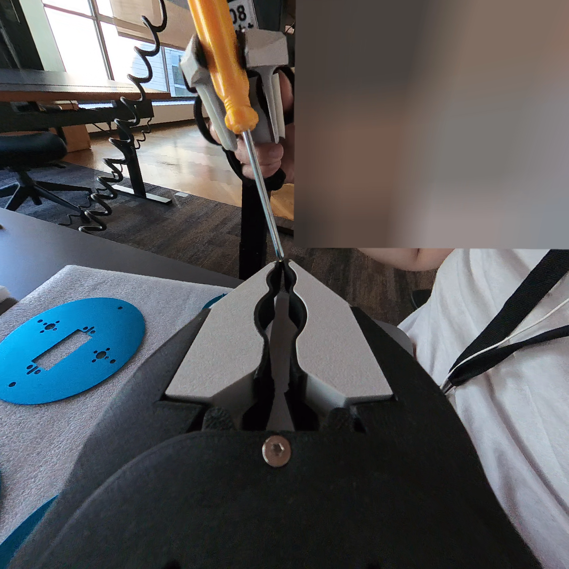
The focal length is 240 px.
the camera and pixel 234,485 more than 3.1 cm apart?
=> yes
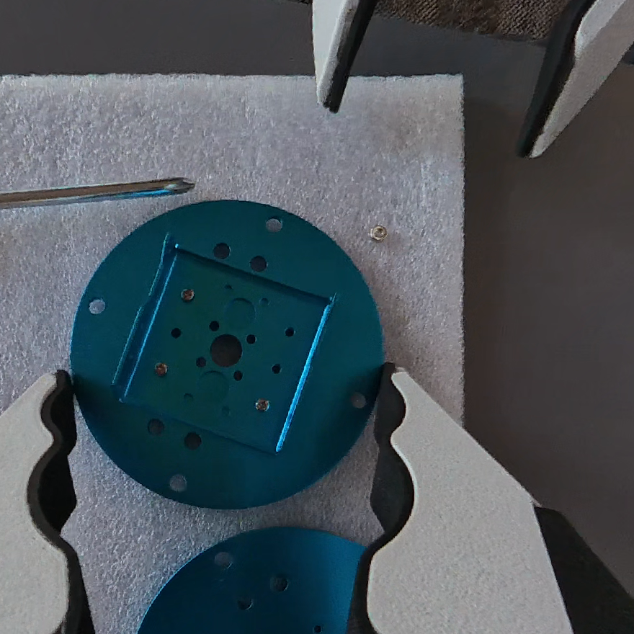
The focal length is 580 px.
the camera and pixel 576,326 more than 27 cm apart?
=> no
